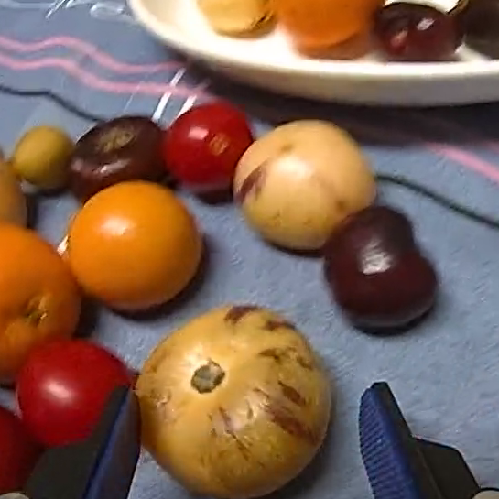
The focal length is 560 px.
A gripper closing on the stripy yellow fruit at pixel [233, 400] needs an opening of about 43 mm.
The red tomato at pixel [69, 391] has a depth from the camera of 129 mm.
